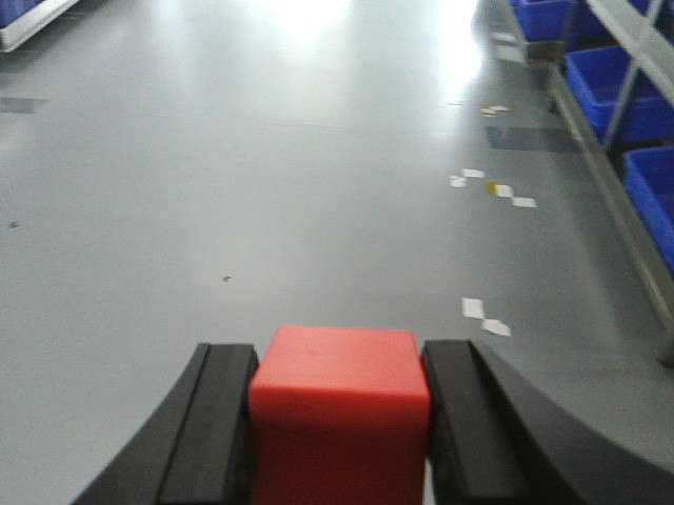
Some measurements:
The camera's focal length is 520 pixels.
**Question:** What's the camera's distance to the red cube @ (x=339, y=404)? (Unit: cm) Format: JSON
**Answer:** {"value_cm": 10}

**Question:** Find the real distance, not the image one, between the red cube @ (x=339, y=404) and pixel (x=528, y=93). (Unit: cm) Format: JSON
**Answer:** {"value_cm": 255}

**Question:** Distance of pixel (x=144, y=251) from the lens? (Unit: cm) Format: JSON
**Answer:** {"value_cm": 160}

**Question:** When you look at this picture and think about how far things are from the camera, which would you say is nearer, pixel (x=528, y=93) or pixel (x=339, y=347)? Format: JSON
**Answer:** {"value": "pixel (x=339, y=347)"}

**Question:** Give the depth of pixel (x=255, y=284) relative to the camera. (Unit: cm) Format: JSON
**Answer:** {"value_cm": 150}

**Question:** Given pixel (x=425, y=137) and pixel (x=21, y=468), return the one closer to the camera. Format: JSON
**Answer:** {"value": "pixel (x=21, y=468)"}

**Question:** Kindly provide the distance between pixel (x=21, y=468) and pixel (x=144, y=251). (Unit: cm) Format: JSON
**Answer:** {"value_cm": 67}

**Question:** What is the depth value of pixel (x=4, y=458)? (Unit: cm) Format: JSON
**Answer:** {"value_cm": 112}

